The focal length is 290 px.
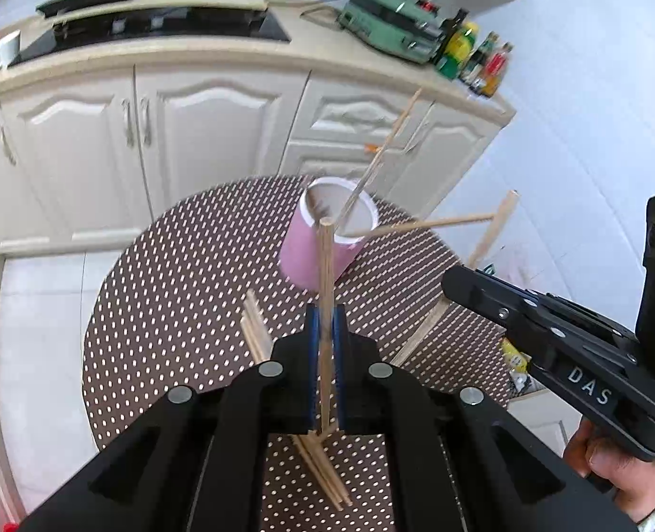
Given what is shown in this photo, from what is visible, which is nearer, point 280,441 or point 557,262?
point 280,441

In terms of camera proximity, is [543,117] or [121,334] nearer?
[121,334]

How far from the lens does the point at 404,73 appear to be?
2.191ft

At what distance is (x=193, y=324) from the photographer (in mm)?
283

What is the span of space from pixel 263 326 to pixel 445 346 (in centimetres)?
24.2

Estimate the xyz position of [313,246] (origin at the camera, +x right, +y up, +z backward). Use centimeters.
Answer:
(-1.3, 1.9, -27.9)

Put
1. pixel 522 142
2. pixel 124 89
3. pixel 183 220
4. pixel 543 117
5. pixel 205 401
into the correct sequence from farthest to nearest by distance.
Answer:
pixel 522 142 > pixel 543 117 > pixel 124 89 > pixel 183 220 > pixel 205 401

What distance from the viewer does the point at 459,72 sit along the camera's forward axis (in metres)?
0.813

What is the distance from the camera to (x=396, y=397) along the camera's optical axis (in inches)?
2.67

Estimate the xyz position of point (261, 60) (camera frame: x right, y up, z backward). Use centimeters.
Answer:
(-14.0, 43.1, -49.8)

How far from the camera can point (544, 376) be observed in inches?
3.27

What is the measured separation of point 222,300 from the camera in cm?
30.8

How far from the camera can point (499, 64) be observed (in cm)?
75.7

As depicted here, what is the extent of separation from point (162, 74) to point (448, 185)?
45.62 inches

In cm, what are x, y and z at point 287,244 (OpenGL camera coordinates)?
(-4.3, 2.3, -31.7)

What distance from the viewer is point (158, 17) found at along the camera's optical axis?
388 mm

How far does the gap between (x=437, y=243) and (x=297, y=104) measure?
1.558 feet

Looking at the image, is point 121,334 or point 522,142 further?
point 522,142

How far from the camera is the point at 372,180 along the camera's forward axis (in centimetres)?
100.7

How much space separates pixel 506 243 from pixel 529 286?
232mm

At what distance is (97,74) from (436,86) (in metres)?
0.882

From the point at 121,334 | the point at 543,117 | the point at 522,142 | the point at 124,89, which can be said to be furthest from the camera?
the point at 522,142

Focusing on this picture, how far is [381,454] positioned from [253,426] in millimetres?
285
